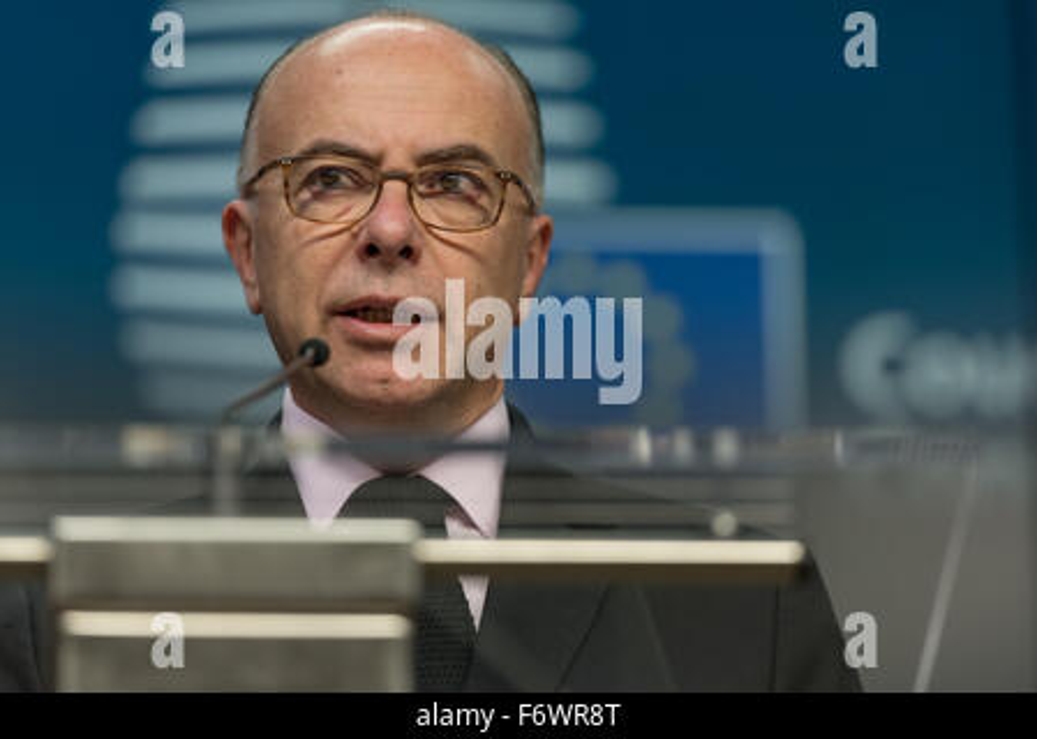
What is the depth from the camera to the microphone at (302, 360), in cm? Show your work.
Edge pixels: (220, 415), (330, 348)
True size across the view ~ 6.1 cm
Size in pixels = sqrt((330 - 220)**2 + (415 - 348)**2) = 129 px
Focal length ~ 6470 px
Depth = focal length * true size / size in pixels = 6470 * 6.1 / 129 = 305.9 cm
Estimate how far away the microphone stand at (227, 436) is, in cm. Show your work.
Edge pixels: (318, 338), (213, 512)
True size across the view ~ 9.7 cm
Size in pixels = sqrt((318 - 213)**2 + (512 - 338)**2) = 203 px
Depth = focal length * true size / size in pixels = 6470 * 9.7 / 203 = 309.2 cm
